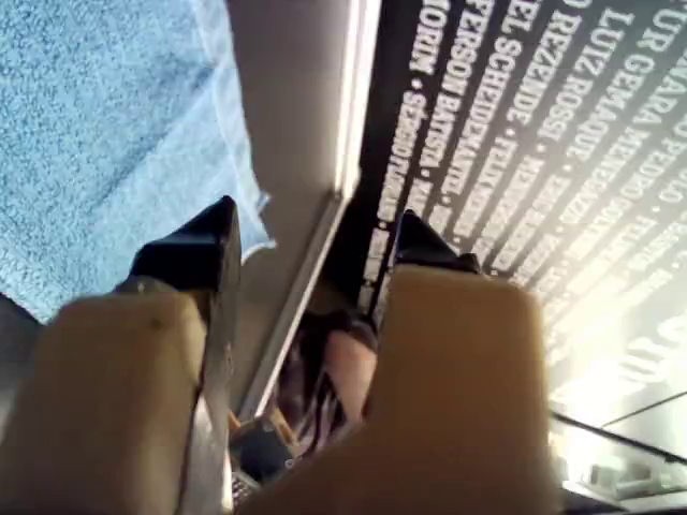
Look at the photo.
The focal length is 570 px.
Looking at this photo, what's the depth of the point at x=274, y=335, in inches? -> I'd estimate 29.1 in.
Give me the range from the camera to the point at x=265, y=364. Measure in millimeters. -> About 732 mm from the camera.
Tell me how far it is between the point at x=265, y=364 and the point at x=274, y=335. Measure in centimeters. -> Straight line: 3.9 cm.
